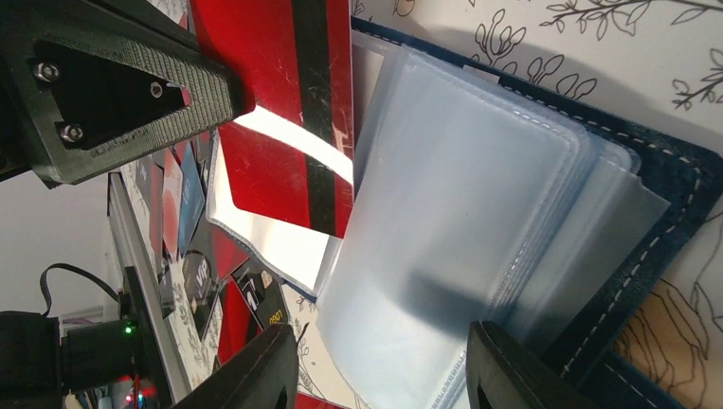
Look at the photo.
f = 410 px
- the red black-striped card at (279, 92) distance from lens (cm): 13
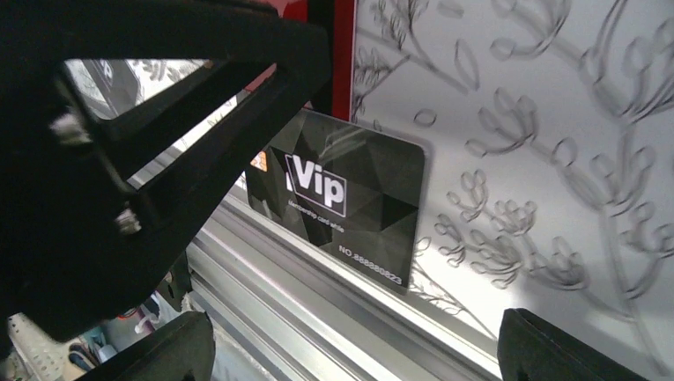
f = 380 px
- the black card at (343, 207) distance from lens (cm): 13
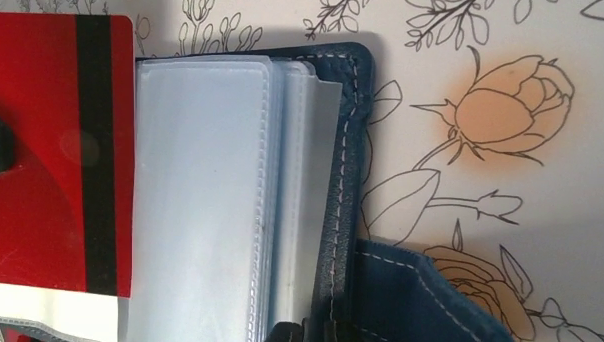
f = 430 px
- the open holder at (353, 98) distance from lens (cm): 9
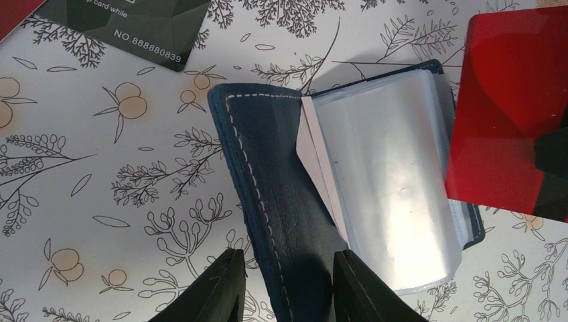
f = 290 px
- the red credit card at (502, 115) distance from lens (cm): 12
